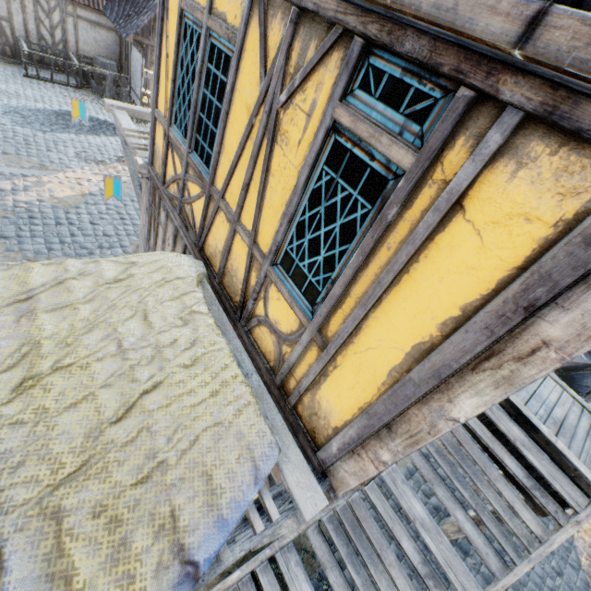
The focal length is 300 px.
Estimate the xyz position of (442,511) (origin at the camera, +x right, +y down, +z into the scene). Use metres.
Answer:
(3.01, 4.41, 6.04)

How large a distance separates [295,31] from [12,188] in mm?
9407

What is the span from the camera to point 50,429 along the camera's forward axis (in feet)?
6.75

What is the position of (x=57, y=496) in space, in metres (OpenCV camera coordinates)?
(-1.49, 1.26, 1.85)

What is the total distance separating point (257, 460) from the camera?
7.98 ft

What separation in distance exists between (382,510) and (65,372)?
165 inches

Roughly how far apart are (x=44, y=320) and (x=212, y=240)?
1.88 metres

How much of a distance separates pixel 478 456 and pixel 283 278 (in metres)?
3.90

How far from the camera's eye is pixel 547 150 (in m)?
1.21

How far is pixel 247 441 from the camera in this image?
2506 millimetres

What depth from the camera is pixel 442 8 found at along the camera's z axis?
3.79 ft

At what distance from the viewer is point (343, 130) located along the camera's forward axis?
1.97 metres

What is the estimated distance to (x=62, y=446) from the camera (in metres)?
2.02

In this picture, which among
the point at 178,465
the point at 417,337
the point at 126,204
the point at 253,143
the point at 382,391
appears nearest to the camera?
the point at 417,337

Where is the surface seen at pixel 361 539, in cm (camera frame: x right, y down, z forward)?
(89, 327, 396)

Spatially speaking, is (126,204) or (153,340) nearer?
(153,340)

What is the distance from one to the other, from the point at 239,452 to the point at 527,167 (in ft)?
8.58

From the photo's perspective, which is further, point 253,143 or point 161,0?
point 161,0

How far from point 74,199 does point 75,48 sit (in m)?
11.3

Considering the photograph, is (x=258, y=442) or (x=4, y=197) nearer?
(x=258, y=442)

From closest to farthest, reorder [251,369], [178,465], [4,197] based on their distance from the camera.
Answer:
[178,465]
[251,369]
[4,197]

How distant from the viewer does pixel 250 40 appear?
2.58 meters

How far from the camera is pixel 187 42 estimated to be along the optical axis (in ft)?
11.4
